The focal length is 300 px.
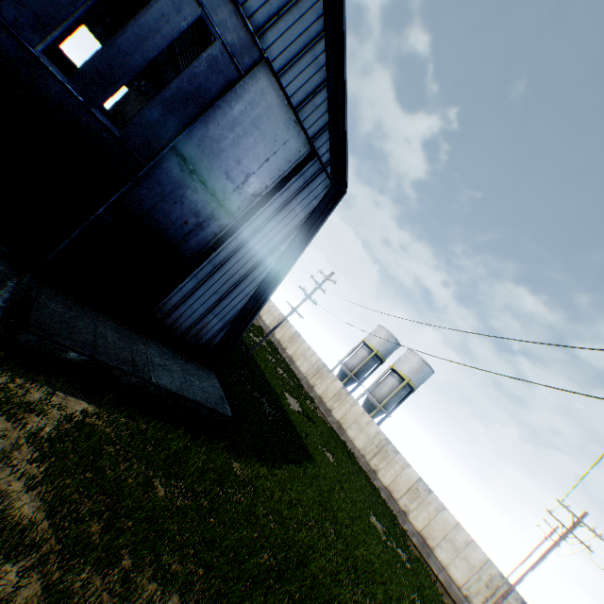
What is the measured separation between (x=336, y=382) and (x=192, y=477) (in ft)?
85.4

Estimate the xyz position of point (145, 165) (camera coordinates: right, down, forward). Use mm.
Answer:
(-5228, -4565, 10109)

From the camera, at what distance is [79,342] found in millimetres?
9062

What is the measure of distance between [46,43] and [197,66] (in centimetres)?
380

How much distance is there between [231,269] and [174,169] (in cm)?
460

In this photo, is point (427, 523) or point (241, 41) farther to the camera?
point (427, 523)

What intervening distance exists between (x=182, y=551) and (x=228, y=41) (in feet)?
47.1

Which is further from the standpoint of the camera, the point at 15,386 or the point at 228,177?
the point at 228,177

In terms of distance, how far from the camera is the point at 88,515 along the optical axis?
20.6ft

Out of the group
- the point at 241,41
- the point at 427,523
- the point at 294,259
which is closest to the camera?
the point at 241,41

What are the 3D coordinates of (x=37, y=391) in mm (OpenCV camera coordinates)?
(-6598, 2223, 7527)

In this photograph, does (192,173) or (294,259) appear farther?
(294,259)

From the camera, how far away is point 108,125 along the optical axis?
9133 millimetres

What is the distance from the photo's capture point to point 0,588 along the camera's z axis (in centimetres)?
454

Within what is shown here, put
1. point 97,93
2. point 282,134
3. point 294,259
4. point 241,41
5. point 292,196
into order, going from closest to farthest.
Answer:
point 97,93
point 241,41
point 282,134
point 292,196
point 294,259

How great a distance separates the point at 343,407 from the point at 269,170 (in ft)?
85.6

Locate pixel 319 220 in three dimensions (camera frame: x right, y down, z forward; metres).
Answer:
(0.84, -3.93, 14.55)

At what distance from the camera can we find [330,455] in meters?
23.6

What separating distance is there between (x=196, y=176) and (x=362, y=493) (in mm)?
22294

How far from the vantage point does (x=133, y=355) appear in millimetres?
10836

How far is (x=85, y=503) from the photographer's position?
642cm

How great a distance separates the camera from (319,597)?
969 cm

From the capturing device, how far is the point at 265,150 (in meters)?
11.9
